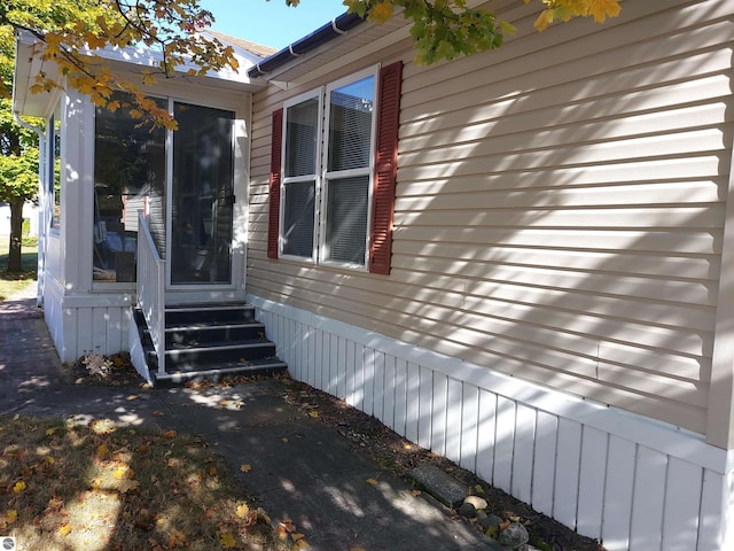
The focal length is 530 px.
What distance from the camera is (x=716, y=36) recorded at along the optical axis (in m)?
2.31

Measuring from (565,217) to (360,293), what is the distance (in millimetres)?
2157

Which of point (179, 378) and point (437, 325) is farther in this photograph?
point (179, 378)

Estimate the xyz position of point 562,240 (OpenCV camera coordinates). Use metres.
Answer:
(1.09, -0.20, 2.94)

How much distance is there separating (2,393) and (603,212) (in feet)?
17.0

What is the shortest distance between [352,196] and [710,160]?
3036 mm

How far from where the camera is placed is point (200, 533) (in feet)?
9.04

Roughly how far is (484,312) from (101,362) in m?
4.17

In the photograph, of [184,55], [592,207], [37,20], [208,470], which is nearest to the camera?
[592,207]

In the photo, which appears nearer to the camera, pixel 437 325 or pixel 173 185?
pixel 437 325

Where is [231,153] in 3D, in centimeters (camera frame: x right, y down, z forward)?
(-174, -157, 675)

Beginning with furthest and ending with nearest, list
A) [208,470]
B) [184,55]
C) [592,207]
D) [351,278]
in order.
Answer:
[184,55]
[351,278]
[208,470]
[592,207]

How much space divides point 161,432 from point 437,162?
2931 mm

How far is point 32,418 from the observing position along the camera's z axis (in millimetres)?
4160

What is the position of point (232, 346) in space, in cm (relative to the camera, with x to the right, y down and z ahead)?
(-149, 78, 580)

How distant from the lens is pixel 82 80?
4.00 m

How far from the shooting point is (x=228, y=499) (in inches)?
122

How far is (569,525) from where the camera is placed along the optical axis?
2900 mm

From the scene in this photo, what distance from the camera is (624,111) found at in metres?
2.65

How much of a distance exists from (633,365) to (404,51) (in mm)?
2941

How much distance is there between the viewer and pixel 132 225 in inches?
245

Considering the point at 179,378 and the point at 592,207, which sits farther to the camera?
the point at 179,378

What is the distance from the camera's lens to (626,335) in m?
2.63
